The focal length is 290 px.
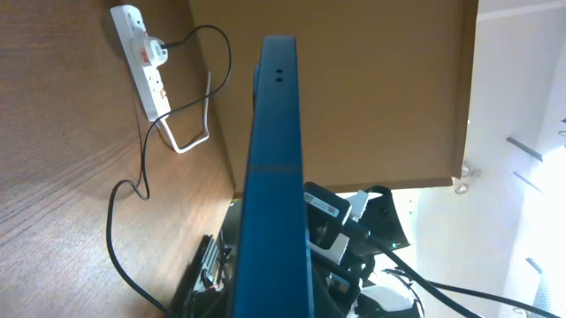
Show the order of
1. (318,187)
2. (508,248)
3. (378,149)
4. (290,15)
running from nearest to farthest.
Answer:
1. (318,187)
2. (290,15)
3. (378,149)
4. (508,248)

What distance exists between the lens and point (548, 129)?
8.512 ft

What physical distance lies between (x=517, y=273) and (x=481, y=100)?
6.600ft

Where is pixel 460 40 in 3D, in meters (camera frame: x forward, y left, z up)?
(0.808, -0.502, 0.340)

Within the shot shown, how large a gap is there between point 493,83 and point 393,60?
2.26m

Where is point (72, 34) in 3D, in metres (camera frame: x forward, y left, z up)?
(0.402, 0.298, 0.178)

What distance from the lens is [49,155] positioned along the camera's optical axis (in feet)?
1.13

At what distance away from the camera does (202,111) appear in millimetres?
842

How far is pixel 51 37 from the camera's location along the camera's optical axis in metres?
0.37

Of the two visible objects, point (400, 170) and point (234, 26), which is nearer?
point (234, 26)

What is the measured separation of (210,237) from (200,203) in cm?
9.5

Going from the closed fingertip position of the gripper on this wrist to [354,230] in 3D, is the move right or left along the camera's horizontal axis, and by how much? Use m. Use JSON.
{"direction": "right", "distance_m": 0.055}

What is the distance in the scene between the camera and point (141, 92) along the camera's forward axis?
0.54 meters

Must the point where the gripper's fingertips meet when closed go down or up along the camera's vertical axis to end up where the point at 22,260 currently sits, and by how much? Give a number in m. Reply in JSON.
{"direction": "down", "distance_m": 0.072}

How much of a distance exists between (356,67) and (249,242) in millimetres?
873

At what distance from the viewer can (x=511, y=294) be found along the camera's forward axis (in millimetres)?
3198

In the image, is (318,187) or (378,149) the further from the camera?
(378,149)

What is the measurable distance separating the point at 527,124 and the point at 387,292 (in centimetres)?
308.3

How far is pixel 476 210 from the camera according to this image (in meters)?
3.02

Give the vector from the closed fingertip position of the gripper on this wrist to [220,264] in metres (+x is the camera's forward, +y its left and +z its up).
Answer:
(0.700, 0.174, -0.257)

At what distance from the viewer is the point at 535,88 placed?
2468 mm

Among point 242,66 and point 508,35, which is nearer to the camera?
point 242,66

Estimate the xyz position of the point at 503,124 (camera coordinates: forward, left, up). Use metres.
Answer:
(2.624, -2.031, 0.330)

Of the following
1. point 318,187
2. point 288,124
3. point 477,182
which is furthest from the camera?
point 477,182

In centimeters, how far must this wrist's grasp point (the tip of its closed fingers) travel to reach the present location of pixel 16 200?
34.9

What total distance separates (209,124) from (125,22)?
416mm

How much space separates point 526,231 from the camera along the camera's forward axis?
293.4 cm
